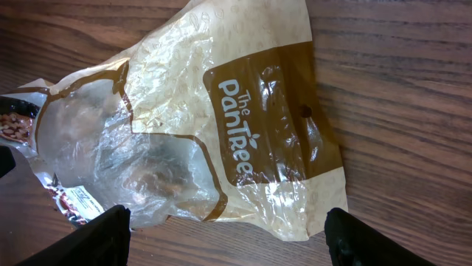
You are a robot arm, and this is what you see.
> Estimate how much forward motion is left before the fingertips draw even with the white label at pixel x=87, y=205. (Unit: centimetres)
5.8 cm
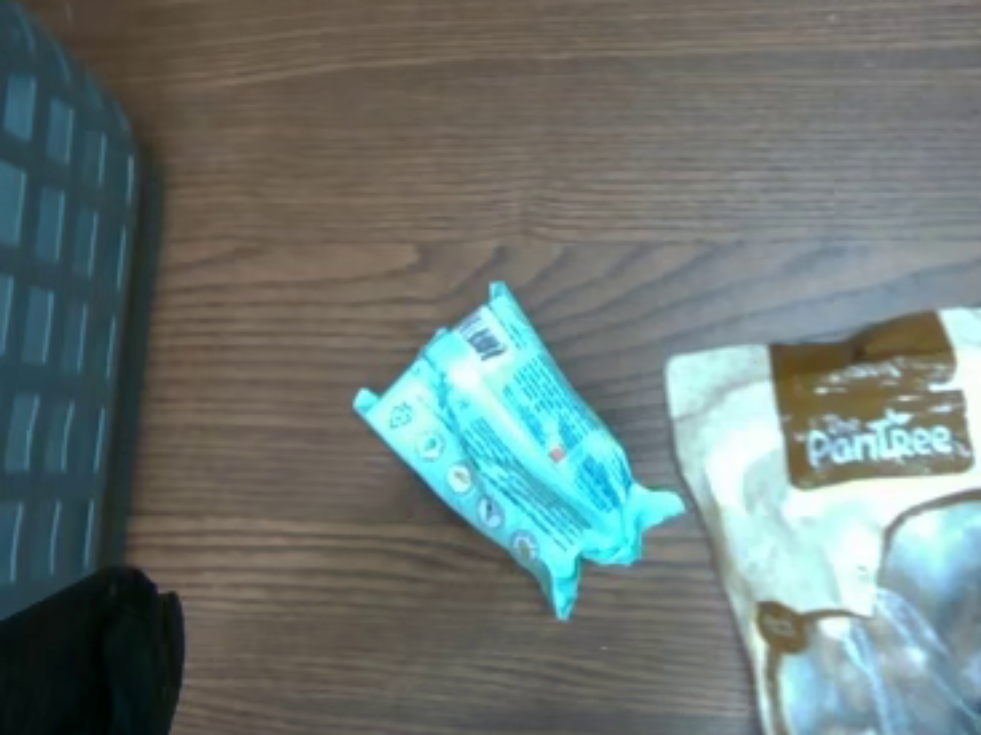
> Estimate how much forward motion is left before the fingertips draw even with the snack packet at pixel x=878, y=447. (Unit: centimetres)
20.0 cm
